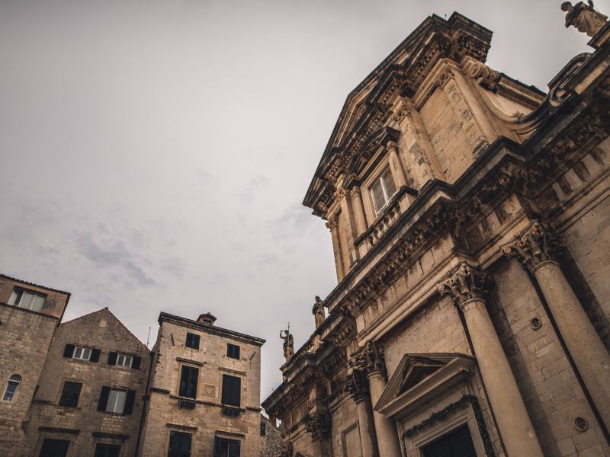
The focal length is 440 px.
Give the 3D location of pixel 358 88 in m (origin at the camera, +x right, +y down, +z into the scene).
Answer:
(2.15, -5.59, 17.55)

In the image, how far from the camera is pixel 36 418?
24.2 meters

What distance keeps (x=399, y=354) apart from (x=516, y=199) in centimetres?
482

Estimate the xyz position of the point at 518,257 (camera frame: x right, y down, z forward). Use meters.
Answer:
(4.28, 0.59, 8.80)

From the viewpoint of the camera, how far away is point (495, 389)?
26.0 feet

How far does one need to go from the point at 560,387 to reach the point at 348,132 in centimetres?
1267

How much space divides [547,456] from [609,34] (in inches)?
327

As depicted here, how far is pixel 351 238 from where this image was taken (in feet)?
51.0

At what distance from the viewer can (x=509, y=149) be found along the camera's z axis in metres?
9.39

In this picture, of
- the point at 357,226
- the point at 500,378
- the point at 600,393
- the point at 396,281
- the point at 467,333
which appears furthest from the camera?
the point at 357,226

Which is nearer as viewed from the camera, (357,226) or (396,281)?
(396,281)

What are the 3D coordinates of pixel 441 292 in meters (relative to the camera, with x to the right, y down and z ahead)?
(3.10, 1.44, 9.96)

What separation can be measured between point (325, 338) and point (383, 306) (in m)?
3.77

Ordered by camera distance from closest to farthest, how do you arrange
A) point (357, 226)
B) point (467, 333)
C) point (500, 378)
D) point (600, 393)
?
1. point (600, 393)
2. point (500, 378)
3. point (467, 333)
4. point (357, 226)

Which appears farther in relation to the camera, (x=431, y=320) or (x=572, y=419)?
(x=431, y=320)

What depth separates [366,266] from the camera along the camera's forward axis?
1244cm

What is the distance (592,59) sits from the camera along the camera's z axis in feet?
29.2

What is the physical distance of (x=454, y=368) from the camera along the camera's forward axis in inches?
356

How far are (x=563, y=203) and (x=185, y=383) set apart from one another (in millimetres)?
26477

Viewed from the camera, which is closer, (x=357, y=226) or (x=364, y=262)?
(x=364, y=262)

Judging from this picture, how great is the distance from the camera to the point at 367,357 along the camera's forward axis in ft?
39.3

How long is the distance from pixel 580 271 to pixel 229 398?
27.0m

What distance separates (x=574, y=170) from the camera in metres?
8.87
